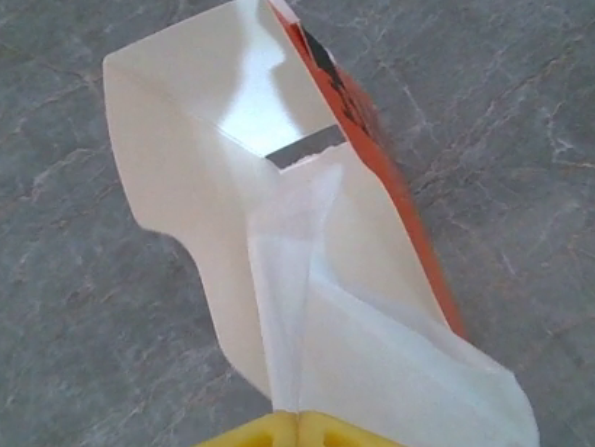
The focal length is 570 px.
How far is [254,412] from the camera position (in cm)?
25.4

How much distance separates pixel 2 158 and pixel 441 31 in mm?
248

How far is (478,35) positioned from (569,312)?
0.435 ft

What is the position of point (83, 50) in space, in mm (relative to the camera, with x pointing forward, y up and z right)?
(323, 99, -122)

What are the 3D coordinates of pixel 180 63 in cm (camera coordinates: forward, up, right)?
(15.8, 4.4, -3.2)

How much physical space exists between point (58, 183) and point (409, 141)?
0.19 meters

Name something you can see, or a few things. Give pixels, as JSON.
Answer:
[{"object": "orange pack", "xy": [394, 196]}]

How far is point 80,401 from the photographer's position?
27.6cm

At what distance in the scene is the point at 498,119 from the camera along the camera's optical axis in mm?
255

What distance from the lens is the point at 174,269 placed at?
0.28 meters

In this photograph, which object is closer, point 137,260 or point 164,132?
point 164,132

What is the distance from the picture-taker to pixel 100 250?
29.2 centimetres

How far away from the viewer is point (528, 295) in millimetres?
236

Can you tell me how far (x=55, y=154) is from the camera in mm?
312

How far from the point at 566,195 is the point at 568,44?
0.232 feet

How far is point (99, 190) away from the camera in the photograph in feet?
0.98

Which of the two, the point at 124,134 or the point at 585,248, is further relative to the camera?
the point at 585,248

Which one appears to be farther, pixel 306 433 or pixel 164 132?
pixel 164 132
